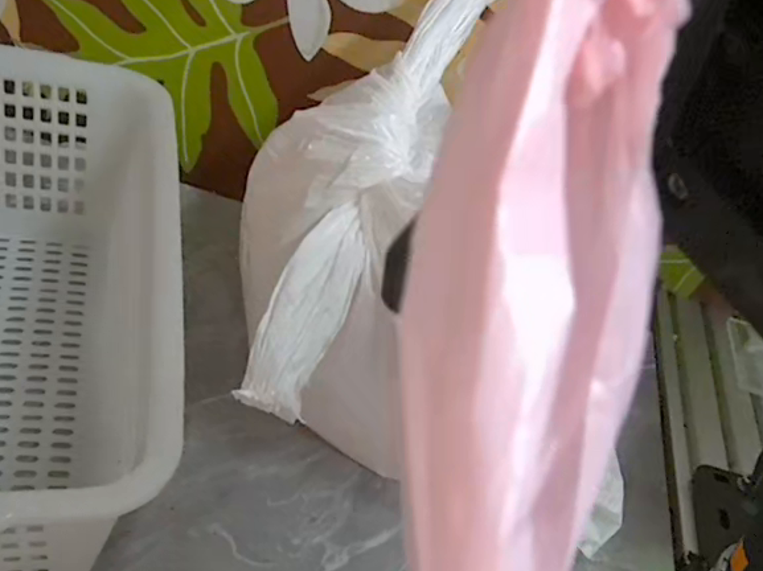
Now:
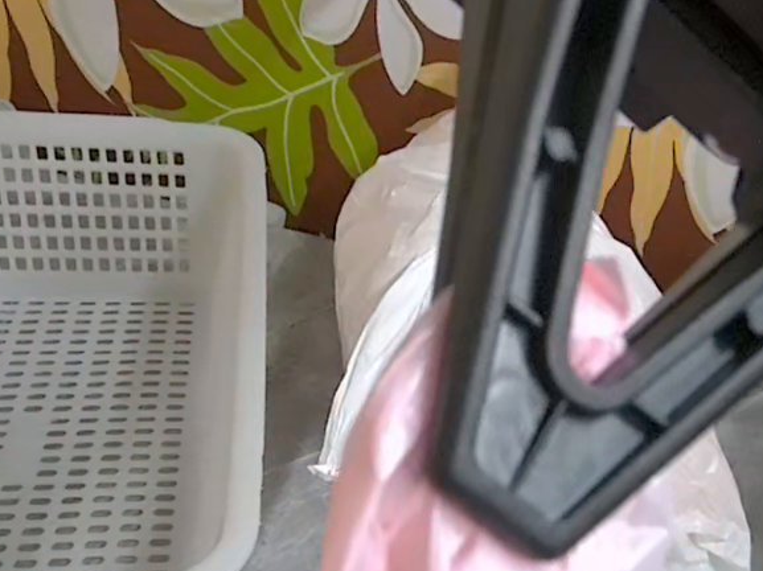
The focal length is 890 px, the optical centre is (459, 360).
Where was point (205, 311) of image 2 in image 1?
[100, 254]
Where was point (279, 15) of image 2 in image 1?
out of view
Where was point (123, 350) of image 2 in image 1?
[14, 287]
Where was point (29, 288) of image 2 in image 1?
out of view
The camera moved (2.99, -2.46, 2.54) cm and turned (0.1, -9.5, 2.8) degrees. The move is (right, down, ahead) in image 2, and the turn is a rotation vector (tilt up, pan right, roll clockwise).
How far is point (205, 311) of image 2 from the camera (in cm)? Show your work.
In image 1: (100, 254)
Lens distortion: small
Corrected for the turn = (100, 254) rotated by (-0.1, 9.5, -2.8) degrees = (258, 274)
Parallax in x = 258 − 205 = 53 px
Pixels from centre = 258 − 459 = -201 px
Depth = (focal length × move right − pixels from centre × move ahead) / parallax = (890 × 2.99 − (-201) × 2.54) / 53 = (2661.1 − (-510.54)) / 53 = 3171.64 / 53 = 59.8 cm
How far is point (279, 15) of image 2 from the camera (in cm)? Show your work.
In image 1: out of view, so can't triangulate
Depth by eye ≈ 65.9 cm
